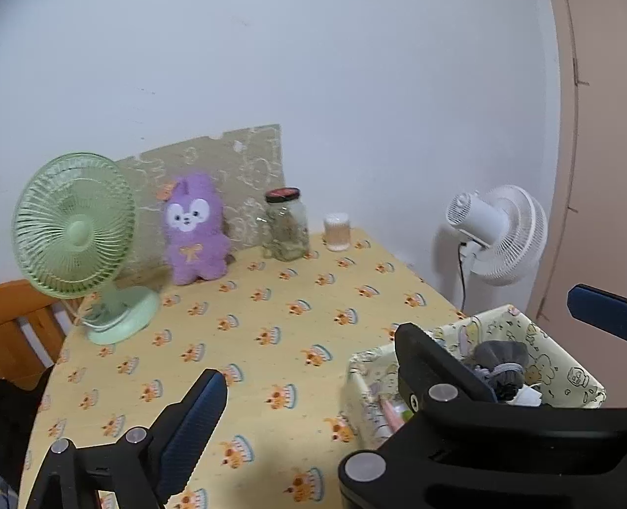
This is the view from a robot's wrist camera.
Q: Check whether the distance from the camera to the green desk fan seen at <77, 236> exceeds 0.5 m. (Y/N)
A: N
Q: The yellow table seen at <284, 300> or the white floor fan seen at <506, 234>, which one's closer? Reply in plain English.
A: the yellow table
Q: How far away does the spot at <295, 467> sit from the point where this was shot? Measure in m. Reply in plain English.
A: The depth is 0.238 m.
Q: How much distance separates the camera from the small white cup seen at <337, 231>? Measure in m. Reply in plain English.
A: I'd say 0.636 m.
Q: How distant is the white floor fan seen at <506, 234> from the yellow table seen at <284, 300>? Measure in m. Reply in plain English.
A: Roughly 0.583 m in a straight line.
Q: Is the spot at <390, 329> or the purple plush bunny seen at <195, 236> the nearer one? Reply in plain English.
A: The spot at <390, 329>.
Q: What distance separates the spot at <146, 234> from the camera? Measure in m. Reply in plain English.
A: 0.622 m, roughly.
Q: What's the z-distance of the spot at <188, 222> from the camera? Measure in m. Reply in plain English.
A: That's 0.560 m.
